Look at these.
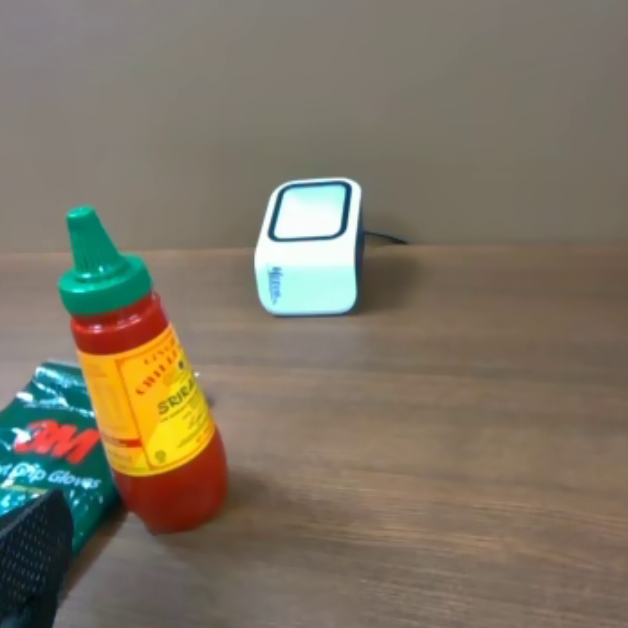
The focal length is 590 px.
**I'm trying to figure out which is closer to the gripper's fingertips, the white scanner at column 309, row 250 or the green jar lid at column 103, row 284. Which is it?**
green jar lid

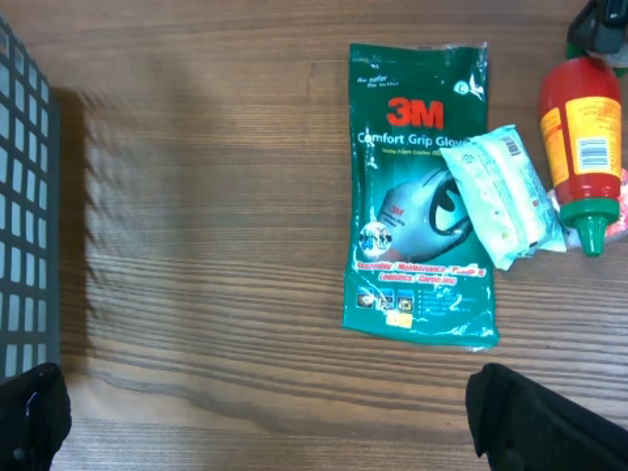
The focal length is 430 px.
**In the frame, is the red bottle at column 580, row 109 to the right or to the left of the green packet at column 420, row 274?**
right

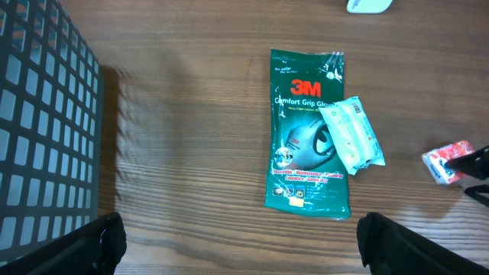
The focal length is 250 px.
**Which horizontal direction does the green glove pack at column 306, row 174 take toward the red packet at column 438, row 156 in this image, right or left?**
right

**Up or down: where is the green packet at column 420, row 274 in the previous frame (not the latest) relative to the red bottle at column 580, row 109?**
down

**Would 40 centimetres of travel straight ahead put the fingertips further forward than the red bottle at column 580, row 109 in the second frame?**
yes

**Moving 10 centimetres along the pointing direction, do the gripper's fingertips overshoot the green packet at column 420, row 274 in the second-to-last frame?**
no

